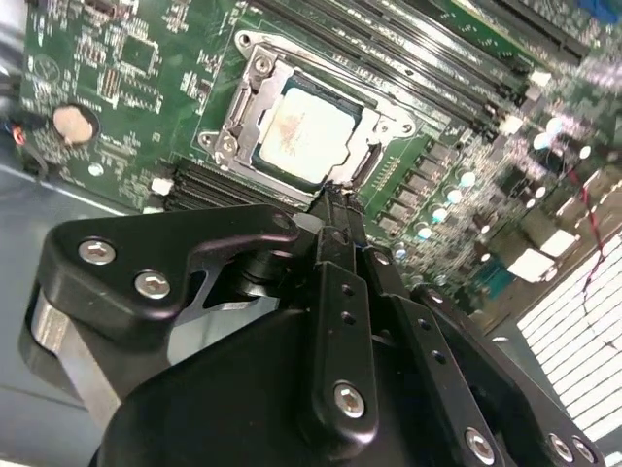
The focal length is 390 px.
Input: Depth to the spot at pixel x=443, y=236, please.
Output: 245 mm.
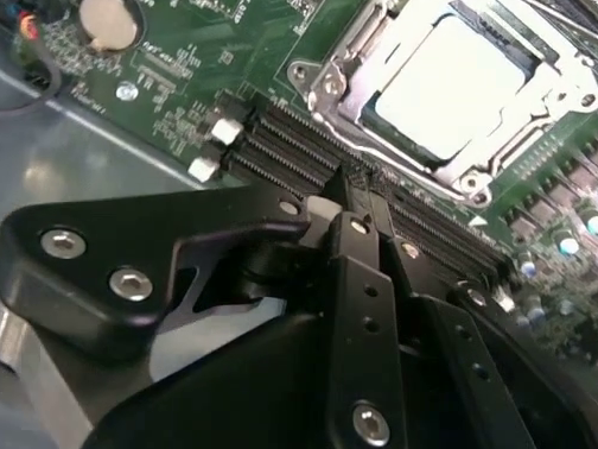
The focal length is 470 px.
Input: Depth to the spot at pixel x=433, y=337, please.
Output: 90 mm.
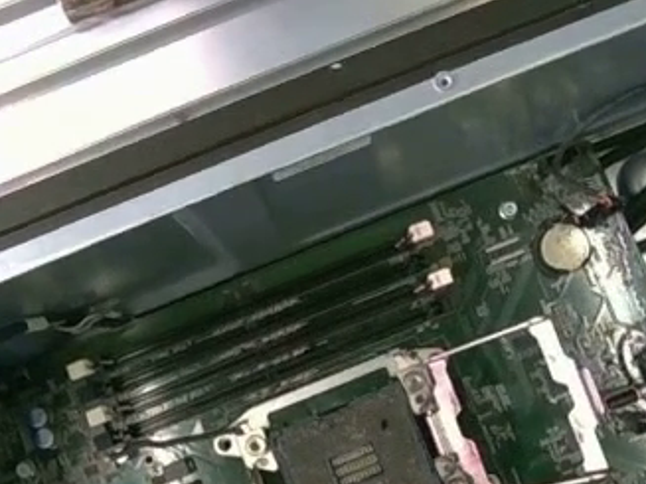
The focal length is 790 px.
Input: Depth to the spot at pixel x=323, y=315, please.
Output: 324 mm.
